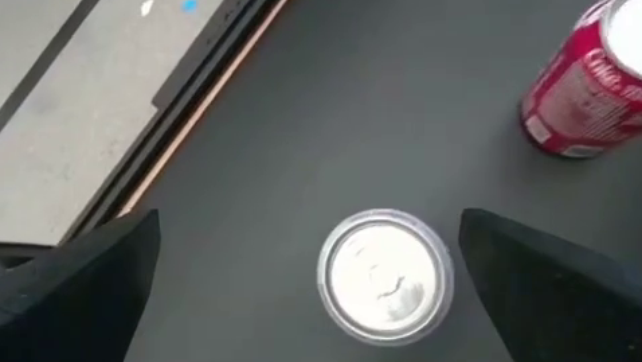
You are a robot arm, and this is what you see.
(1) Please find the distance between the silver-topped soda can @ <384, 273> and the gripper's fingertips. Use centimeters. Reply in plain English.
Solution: Roughly 10 centimeters.
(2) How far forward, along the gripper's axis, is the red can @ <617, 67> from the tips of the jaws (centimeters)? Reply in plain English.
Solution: Approx. 10 centimeters.
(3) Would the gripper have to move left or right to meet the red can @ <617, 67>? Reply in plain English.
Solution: Hmm, right.
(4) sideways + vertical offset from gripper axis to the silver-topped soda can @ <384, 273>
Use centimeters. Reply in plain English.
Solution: In the end effector's frame, pointing the fingers straight at the silver-topped soda can @ <384, 273> calls for a shift of 4 centimeters to the right and 6 centimeters down.
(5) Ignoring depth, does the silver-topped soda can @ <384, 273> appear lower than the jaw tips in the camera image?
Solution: Yes.
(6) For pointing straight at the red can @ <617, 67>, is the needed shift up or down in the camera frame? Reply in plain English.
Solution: Go up to aim at the red can @ <617, 67>.
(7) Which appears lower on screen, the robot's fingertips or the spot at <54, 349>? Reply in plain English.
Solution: In the picture, the spot at <54, 349> appears lower than the robot's fingertips.
